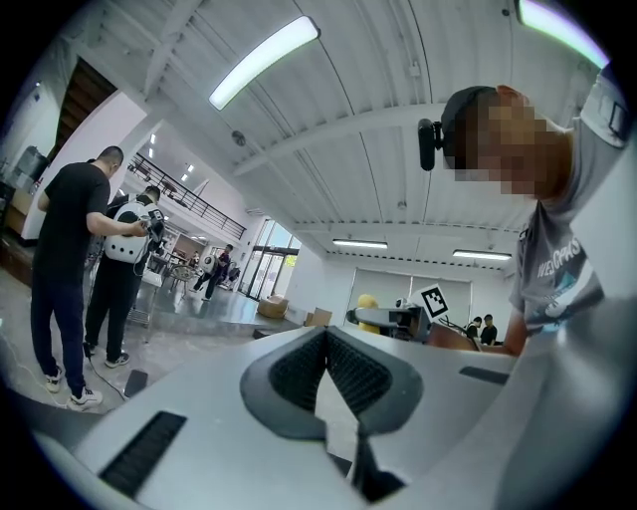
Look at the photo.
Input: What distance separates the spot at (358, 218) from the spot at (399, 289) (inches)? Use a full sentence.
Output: Taking depth into account, the spot at (358, 218) and the spot at (399, 289) are 102.4 in apart.
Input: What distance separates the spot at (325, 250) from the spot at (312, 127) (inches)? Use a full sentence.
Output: Taking depth into account, the spot at (325, 250) and the spot at (312, 127) are 157.9 in apart.
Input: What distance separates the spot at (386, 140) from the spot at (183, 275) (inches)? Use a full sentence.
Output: Taking depth into account, the spot at (386, 140) and the spot at (183, 275) are 151.0 in apart.
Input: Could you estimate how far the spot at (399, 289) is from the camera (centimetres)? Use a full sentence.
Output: In this image, the depth of the spot at (399, 289) is roughly 400.6 cm.
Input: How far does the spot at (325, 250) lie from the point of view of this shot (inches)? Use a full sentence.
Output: Looking through the camera, the spot at (325, 250) is about 203.0 in away.
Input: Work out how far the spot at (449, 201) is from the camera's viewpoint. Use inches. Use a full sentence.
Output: In camera coordinates, the spot at (449, 201) has a depth of 65.5 in.
